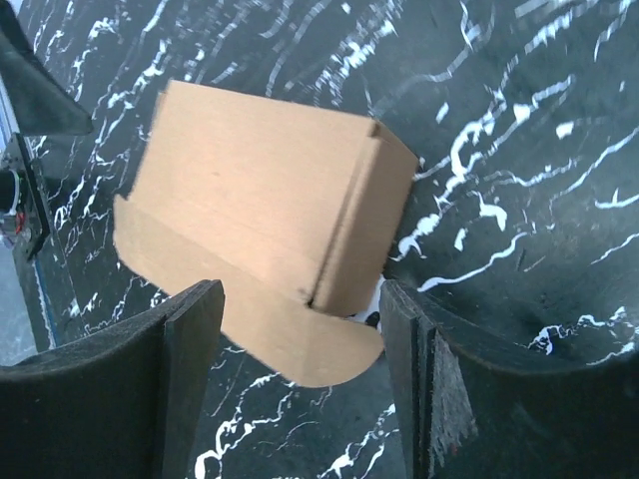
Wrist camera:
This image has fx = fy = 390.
quick check: the box at [260, 190] or point [52, 285] closer to cam?
Answer: box at [260, 190]
How far is point [175, 328] away from the box at [260, 190] in m? No need to be exact.
Answer: 0.12
Estimate the distance that separates point [28, 193] and point [321, 348]. In m, please. No need to be exact.
Answer: 0.54
